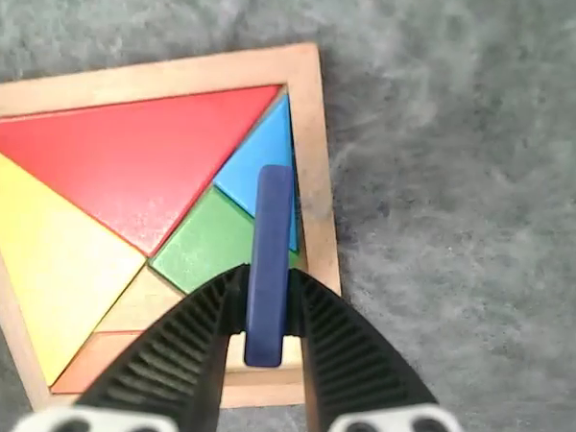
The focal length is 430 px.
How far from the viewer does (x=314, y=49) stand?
0.399ft

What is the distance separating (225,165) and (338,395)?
2.99 inches

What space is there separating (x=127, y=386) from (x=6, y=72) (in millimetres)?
114

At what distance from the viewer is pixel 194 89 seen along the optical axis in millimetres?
127

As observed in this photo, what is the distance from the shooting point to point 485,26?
12.6 centimetres

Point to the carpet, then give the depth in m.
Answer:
(440,174), 0.141 m

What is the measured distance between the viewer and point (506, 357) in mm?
160

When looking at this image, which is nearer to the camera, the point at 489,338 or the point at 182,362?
the point at 182,362

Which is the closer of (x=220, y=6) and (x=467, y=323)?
(x=220, y=6)

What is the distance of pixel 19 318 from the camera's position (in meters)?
0.157

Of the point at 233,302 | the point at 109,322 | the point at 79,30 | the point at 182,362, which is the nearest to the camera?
the point at 182,362

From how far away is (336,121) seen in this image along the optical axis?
0.449 ft

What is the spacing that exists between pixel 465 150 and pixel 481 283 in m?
0.047

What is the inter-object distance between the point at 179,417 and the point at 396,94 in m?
0.105

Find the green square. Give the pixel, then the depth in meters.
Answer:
[204,246], 0.143 meters

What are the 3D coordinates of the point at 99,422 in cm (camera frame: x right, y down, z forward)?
(-3.1, 3.4, 7.2)

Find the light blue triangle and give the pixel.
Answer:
(255, 164)

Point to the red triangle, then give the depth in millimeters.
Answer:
(142, 155), 134 millimeters

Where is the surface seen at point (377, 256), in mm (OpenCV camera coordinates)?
(31, 14, 151)

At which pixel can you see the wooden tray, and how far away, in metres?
(310, 145), 0.131 metres

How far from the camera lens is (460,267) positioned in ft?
0.492

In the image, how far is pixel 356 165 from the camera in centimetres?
14.1
